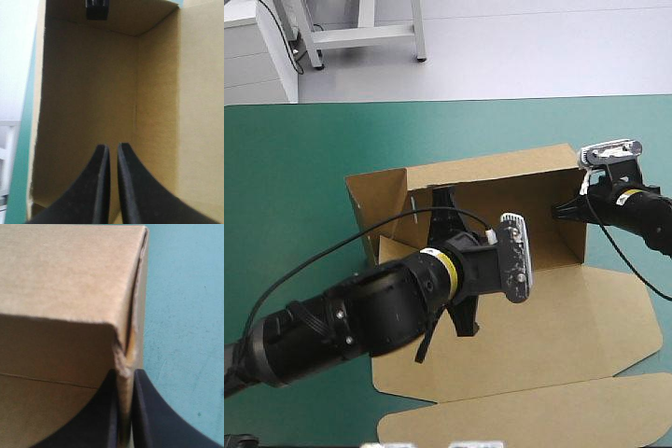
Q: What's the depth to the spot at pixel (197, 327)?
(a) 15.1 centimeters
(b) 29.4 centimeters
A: (b)
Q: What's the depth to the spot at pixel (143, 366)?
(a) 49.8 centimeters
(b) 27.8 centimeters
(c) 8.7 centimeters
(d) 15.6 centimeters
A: (b)
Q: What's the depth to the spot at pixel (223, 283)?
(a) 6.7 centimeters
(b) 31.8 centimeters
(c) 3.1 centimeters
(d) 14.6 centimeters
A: (b)
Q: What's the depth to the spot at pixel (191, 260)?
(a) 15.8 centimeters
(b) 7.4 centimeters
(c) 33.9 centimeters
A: (c)
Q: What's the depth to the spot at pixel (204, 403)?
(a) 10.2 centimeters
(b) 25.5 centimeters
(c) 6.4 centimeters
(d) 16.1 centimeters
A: (b)
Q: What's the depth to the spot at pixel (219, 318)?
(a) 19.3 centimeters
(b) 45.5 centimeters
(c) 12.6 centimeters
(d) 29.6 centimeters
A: (d)
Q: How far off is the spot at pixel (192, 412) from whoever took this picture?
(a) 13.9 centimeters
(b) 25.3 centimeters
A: (b)
